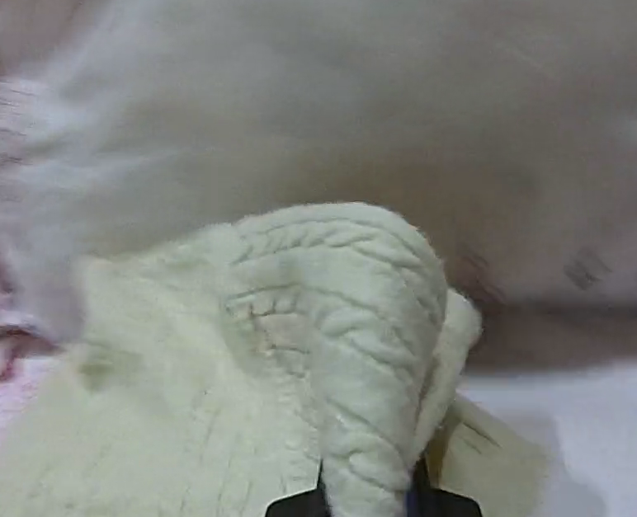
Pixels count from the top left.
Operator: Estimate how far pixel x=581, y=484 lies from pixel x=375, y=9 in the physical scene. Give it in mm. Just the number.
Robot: 196
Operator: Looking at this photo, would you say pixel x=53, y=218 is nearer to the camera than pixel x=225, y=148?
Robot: no
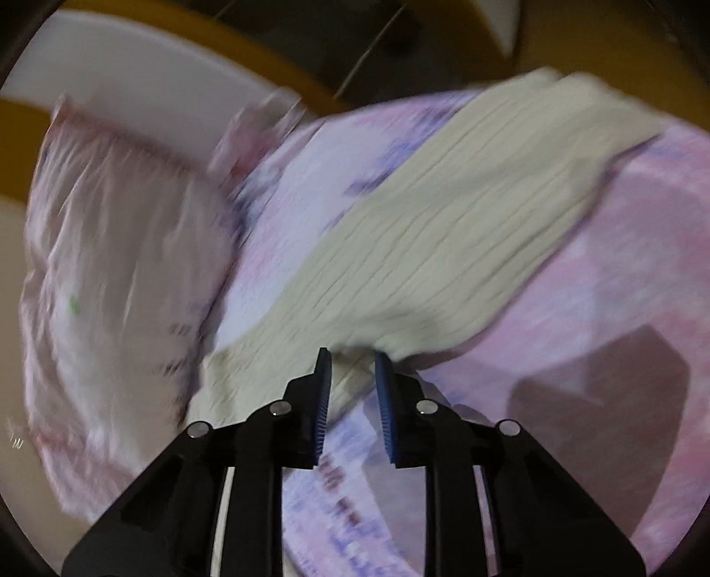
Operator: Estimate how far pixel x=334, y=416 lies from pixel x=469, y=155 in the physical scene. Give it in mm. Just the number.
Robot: 143
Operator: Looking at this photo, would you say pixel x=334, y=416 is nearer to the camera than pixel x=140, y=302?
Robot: yes
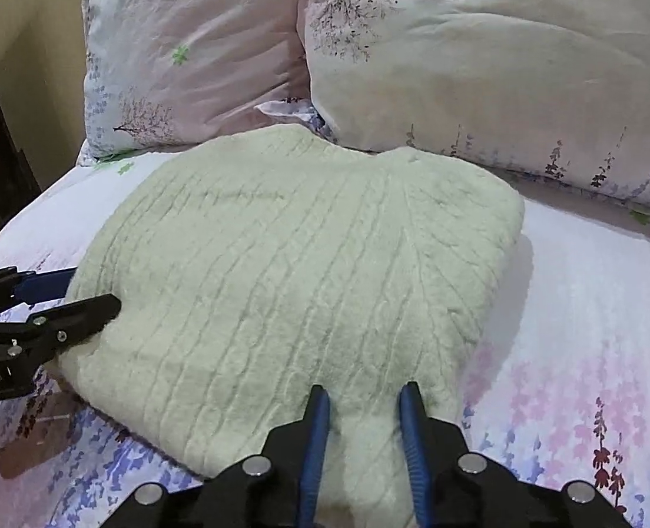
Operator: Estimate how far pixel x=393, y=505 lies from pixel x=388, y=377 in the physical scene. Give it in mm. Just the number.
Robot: 44
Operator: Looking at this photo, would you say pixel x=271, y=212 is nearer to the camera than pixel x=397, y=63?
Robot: yes
